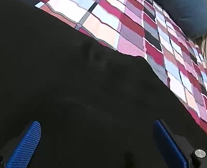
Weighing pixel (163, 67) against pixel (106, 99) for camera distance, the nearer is pixel (106, 99).
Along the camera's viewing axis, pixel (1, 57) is 0.12 m out.
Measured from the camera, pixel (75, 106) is 0.15 m away.
